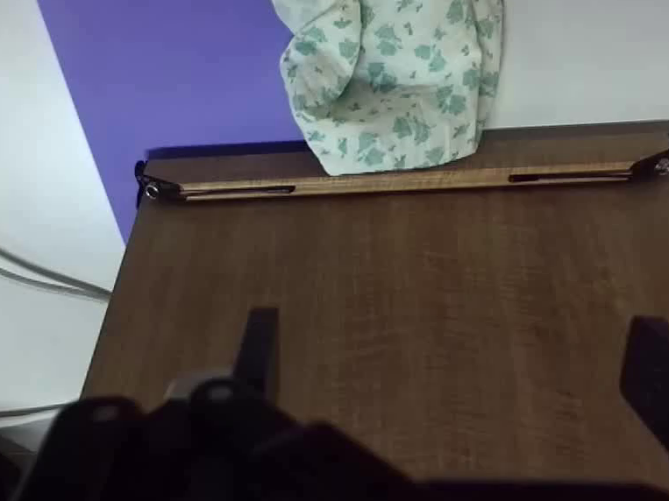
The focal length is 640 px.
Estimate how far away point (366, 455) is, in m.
0.092
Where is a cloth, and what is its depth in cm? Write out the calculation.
Pixel: (387, 8)
Edge pixels: (281, 59), (499, 59)
Size in the image = 499 - 281 = 218 px
True size: about 15.2 cm
Depth = focal length * true size / size in the image = 640 * 15.2 / 218 = 44.6 cm
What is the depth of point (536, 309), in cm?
39.7
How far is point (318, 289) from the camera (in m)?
0.424
